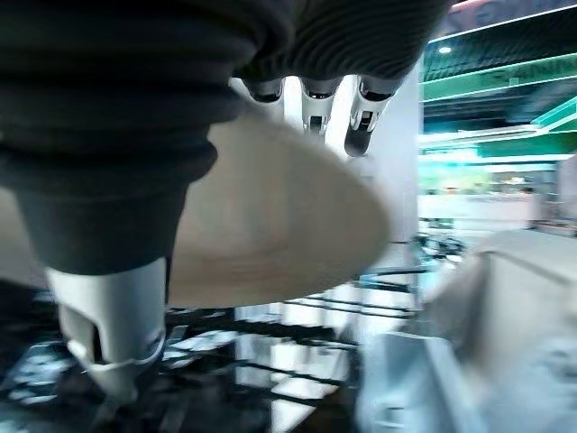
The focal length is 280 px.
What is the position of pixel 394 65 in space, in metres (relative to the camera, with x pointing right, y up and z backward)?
(0.034, 0.047, -0.082)

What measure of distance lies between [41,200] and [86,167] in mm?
11

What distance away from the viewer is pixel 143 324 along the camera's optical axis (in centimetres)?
8.0

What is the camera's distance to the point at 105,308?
0.07 metres

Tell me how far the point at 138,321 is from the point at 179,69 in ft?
0.21

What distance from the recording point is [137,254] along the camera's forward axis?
6.8 centimetres

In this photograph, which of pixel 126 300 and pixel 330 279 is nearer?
pixel 126 300

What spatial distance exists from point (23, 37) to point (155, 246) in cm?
4.4

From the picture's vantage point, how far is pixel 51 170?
5.0 centimetres

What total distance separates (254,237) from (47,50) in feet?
0.39

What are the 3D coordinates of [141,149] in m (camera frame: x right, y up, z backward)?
(-0.025, 0.015, -0.054)

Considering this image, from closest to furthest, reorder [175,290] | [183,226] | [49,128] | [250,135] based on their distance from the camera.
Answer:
1. [49,128]
2. [250,135]
3. [183,226]
4. [175,290]

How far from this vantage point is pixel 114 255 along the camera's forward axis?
0.07 metres

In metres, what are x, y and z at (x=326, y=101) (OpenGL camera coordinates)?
(0.026, 0.065, -0.144)

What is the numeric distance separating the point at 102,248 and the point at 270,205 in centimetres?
8.1

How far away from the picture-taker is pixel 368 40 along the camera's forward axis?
0.07 m

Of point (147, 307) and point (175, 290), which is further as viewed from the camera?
point (175, 290)

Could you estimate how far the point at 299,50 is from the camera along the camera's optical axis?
75 mm

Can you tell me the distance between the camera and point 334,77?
0.284 feet

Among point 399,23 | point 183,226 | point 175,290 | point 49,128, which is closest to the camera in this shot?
point 49,128

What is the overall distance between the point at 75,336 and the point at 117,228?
0.125 ft

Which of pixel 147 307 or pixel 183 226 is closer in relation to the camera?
pixel 147 307

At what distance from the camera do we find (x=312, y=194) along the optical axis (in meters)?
0.12
